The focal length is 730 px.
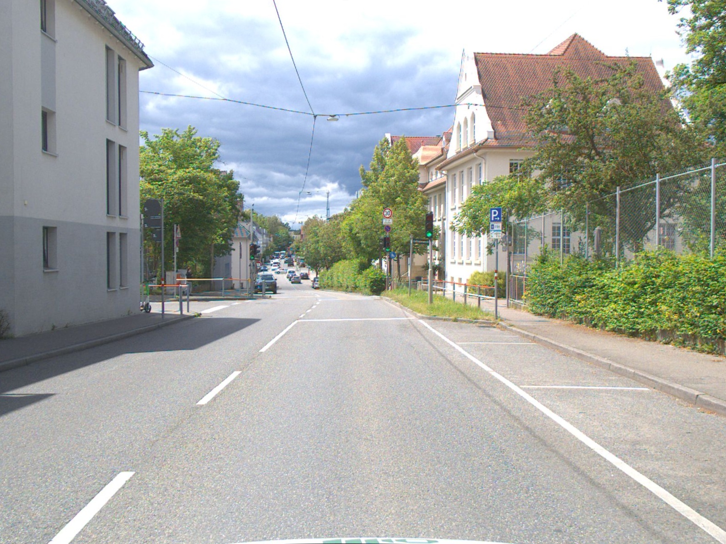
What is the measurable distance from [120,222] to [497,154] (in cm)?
3010

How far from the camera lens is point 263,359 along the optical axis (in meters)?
13.3

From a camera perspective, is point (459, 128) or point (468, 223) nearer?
point (468, 223)

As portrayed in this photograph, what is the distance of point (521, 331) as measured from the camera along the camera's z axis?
1878 centimetres

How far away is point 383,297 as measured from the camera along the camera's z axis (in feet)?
131

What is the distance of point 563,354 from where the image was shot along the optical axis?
14.6 meters

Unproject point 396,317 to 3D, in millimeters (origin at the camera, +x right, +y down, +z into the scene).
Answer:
(1167, 1516, 25491)

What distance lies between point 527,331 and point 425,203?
5867cm

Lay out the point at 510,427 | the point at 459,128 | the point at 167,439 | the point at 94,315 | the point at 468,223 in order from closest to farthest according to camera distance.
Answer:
the point at 167,439 → the point at 510,427 → the point at 94,315 → the point at 468,223 → the point at 459,128

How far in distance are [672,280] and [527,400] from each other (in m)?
6.80

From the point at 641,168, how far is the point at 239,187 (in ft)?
171

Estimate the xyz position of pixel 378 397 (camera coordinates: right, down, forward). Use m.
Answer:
(0.19, 1.51, 9.20)

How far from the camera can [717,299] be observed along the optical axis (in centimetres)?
1242

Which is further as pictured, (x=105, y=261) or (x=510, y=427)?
(x=105, y=261)

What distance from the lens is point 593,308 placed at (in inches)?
747

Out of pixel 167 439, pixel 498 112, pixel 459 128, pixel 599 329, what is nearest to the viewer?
pixel 167 439

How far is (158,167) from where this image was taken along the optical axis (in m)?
45.0

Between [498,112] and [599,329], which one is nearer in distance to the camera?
[599,329]

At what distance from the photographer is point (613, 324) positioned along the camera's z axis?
56.8 feet

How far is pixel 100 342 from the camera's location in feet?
54.6

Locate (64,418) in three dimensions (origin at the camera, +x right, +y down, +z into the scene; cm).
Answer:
(-321, 150, 781)

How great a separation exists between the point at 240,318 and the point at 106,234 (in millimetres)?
6101

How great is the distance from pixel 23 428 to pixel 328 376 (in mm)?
4757
